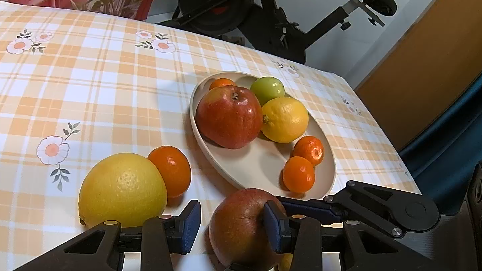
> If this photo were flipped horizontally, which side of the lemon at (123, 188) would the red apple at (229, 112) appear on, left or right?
Left
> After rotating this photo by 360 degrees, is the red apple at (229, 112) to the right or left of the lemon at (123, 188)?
Right
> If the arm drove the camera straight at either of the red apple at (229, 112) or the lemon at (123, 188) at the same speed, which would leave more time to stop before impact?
The red apple
